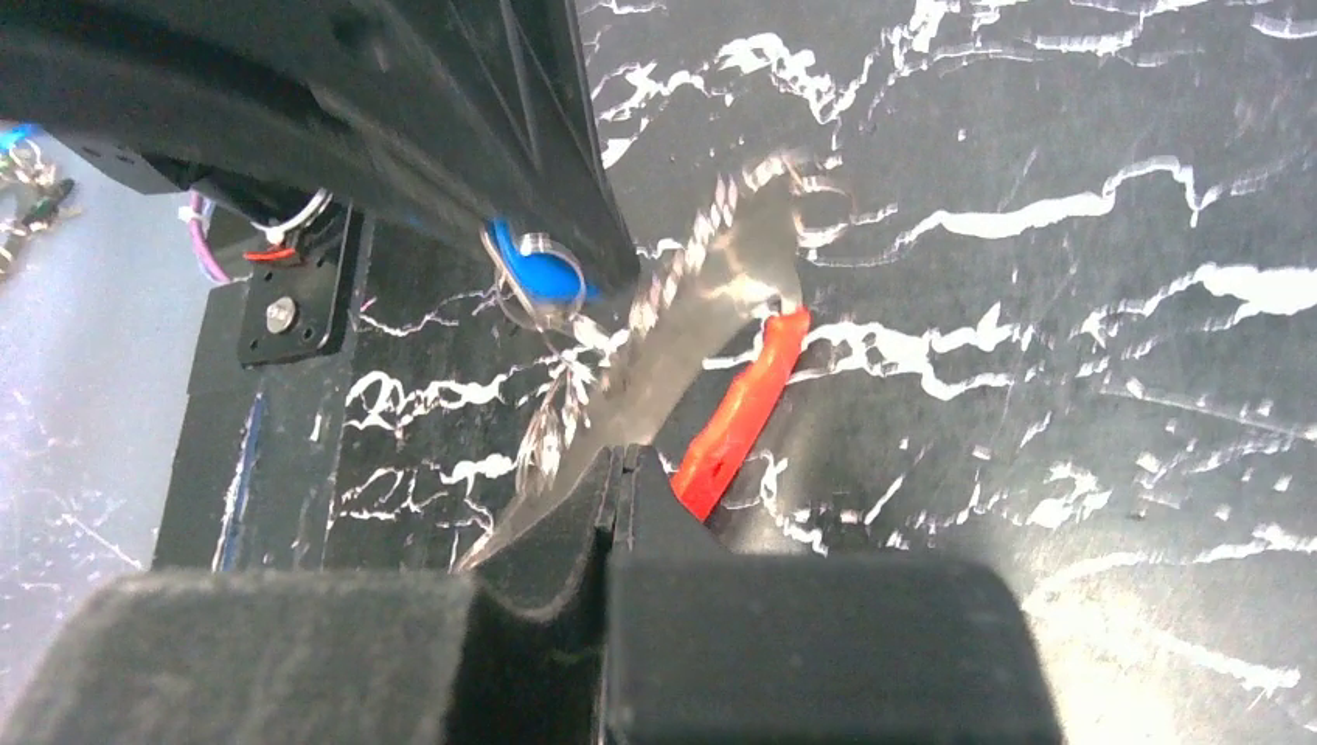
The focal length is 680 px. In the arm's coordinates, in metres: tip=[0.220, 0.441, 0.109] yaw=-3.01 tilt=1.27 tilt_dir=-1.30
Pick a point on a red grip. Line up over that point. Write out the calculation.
Red grip: at (724, 441)
Where the gripper would land: (736, 516)
Offset right in the image ≈ 0.000 m
Offset up in the image ≈ 0.023 m
Image right, in the arm's axes = (cos(yaw), sin(yaw)) = (cos(-3.01), sin(-3.01)) = (-0.991, -0.131)
Image up, in the arm's axes = (-sin(yaw), cos(yaw)) = (0.131, -0.991)
Move = offset right × image right + offset up × image up = 0.000 × (-0.991, -0.131) + 0.023 × (0.131, -0.991) = (0.003, -0.023) m
New position = tip + move = (0.220, 0.441) + (0.003, -0.023) = (0.223, 0.418) m
Distance to move = √(0.003² + (-0.023)²) = 0.023 m
Lined up before moving (within 0.02 m)? 0.023 ≥ 0.02, so no
